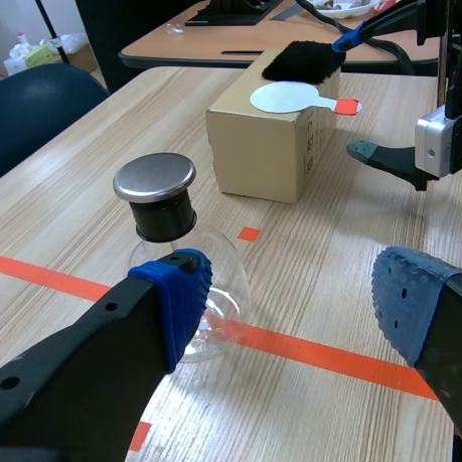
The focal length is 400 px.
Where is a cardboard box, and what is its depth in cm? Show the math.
Pixel: (268, 153)
Endpoints: (222, 94), (308, 177)
Size in the image = sqrt((308 - 222)^2 + (177 - 94)^2) = 120 px
Actual size ≈ 13.0 cm
Depth = focal length * actual size / size in the image = 400 * 13.0 / 120 = 43.3 cm
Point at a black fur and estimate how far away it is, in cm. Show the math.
Pixel: (310, 62)
Endpoints: (274, 59), (340, 65)
Size in the image = sqrt((340 - 274)^2 + (65 - 59)^2) = 66 px
Actual size ≈ 7.5 cm
Depth = focal length * actual size / size in the image = 400 * 7.5 / 66 = 45.5 cm
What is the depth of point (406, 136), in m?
0.521
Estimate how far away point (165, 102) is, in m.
0.674
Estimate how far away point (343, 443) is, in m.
0.263
